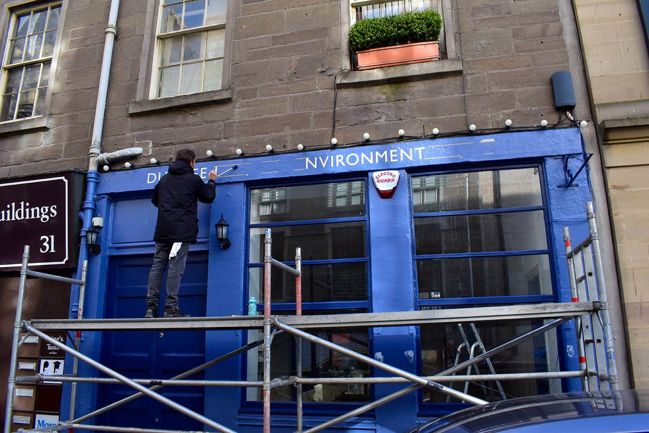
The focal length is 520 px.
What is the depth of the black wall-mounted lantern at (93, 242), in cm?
700.4
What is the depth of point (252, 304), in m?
6.090
